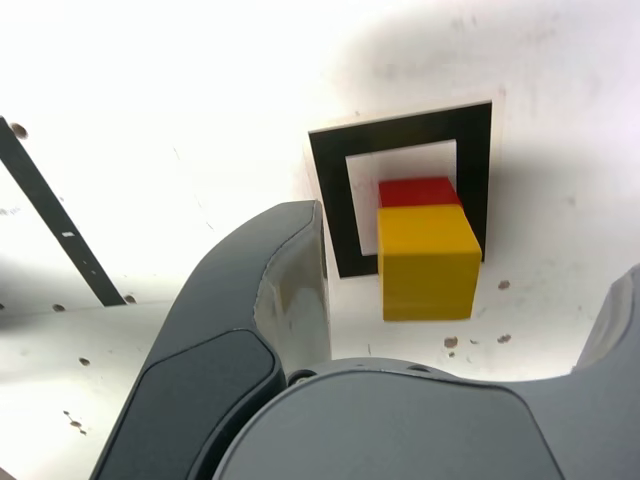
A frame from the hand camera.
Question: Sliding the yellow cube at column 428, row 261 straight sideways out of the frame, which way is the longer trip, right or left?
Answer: Left

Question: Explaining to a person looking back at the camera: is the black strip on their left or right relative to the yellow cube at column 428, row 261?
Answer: Right

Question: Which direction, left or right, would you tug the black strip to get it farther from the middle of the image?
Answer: Left

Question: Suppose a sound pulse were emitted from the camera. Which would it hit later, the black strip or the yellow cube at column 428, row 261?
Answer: The black strip

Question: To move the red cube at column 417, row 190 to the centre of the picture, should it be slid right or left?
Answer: Left

